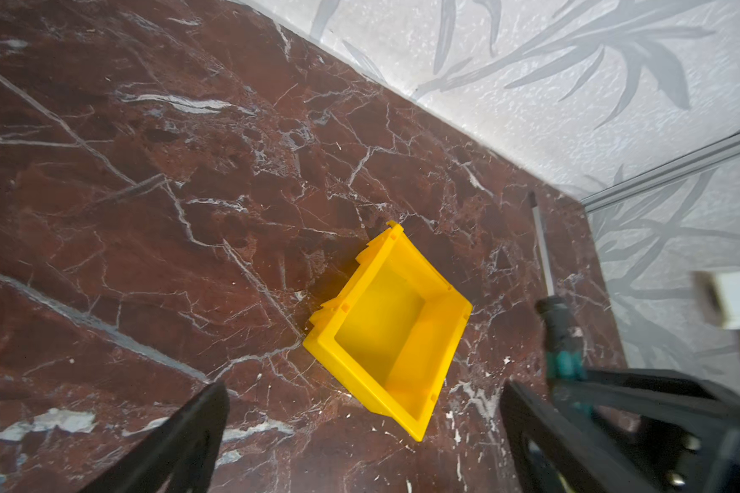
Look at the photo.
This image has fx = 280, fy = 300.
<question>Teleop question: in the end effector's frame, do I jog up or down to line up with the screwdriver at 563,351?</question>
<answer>Down.</answer>
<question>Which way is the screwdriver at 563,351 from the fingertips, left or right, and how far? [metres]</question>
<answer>0.144 m to the right.</answer>
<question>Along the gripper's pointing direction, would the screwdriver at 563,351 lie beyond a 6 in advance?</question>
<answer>No.</answer>
